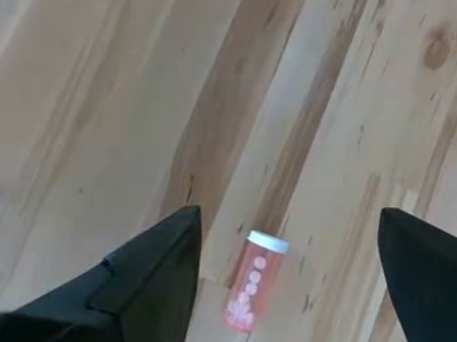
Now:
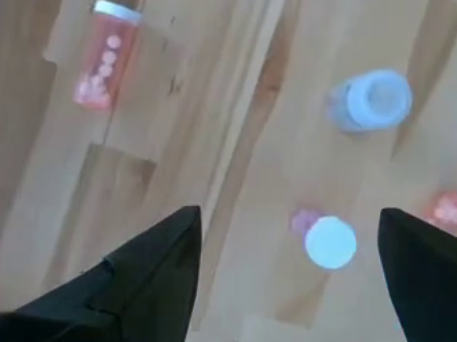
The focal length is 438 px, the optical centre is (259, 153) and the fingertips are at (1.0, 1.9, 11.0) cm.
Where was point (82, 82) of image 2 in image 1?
[231, 300]
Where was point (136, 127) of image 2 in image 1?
[273, 341]
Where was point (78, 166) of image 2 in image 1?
out of view
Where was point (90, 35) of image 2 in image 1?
[240, 256]
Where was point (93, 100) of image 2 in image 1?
[239, 317]
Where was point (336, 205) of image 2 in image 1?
out of view
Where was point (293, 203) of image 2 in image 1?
out of view
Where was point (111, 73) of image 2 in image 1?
[255, 291]
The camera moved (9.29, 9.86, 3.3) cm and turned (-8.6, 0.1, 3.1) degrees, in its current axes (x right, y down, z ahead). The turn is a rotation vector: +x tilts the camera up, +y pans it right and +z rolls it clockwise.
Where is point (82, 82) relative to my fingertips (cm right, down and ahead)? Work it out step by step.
In image 1: (231, 300)
Lens distortion: small
With the camera's turn undone = (231, 300) rotated by (8.6, -0.1, -3.1) degrees = (237, 231)
Parallax in x = 237 - 82 = 155 px
Pixels from centre = 237 - 259 = -22 px
Depth = (focal length · move right - pixels from centre · move ahead) / parallax = (438 · 9.29 - (-22) · 3.3) / 155 = (4069.02 - (-72.6)) / 155 = 4141.62 / 155 = 26.7 cm
Right of the camera = (x - centre x) · depth / focal length = (82 - 259) · 26.7 / 438 = -10.8 cm
Down from the camera = (y - centre y) · depth / focal length = (82 - 153) · 26.7 / 438 = -4.3 cm
From the fingertips = (right, down, depth) - fingertips = (-10.8, -4.3, 26.7) - (1.0, 1.9, 11.0) = (-11.8, -6.2, 15.7) cm
Is that point where the fingertips would close? no
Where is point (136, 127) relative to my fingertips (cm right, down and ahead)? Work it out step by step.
In image 1: (273, 341)
Lens distortion: small
With the camera's turn undone = (273, 341) rotated by (8.6, -0.1, -3.1) degrees = (279, 266)
Parallax in x = 279 - 136 = 143 px
Pixels from centre = 279 - 259 = 20 px
Depth = (focal length · move right - pixels from centre · move ahead) / parallax = (438 · 9.29 - 20 · 3.3) / 143 = (4069.02 - 66) / 143 = 4003.02 / 143 = 28.0 cm
Right of the camera = (x - centre x) · depth / focal length = (136 - 259) · 28.0 / 438 = -7.9 cm
Down from the camera = (y - centre y) · depth / focal length = (127 - 153) · 28.0 / 438 = -1.7 cm
From the fingertips = (right, down, depth) - fingertips = (-7.9, -1.7, 28.0) - (1.0, 1.9, 11.0) = (-8.9, -3.6, 17.0) cm
Is that point where the fingertips would close? no
